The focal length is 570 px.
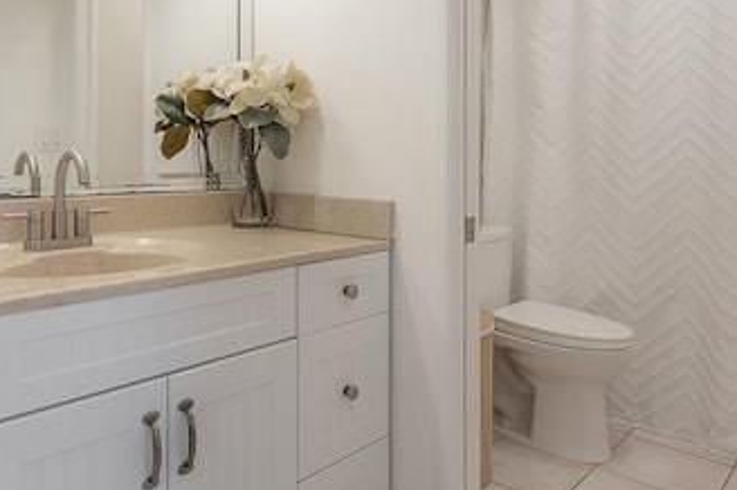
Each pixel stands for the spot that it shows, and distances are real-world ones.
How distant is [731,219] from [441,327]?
4.45 feet

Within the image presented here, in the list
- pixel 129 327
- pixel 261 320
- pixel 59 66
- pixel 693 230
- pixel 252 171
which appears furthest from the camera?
pixel 693 230

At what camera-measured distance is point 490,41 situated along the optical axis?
253 centimetres

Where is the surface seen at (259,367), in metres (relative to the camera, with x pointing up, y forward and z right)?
(-0.23, 1.13, -0.22)

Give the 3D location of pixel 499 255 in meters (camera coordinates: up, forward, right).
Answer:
(-0.02, 2.43, 0.53)

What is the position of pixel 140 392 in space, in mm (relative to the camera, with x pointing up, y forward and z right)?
(-237, 941, -381)

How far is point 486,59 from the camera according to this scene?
2.56 meters

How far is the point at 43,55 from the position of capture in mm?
1307

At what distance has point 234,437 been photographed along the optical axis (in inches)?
43.6

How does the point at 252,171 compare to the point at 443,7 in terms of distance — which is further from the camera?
the point at 252,171

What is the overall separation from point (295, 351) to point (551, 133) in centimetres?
168

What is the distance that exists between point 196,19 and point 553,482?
1905mm

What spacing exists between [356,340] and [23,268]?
2.40 feet

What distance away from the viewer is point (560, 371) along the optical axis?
2.13 meters

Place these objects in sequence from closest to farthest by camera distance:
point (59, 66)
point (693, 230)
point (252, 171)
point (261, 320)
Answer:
1. point (261, 320)
2. point (59, 66)
3. point (252, 171)
4. point (693, 230)

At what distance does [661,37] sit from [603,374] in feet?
4.10

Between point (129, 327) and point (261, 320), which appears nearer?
point (129, 327)

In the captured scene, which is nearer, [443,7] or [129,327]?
[129,327]

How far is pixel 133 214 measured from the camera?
4.84 feet

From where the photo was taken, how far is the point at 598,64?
2289 millimetres

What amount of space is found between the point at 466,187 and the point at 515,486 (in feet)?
3.94

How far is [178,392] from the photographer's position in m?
1.00

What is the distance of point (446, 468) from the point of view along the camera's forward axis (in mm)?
1401
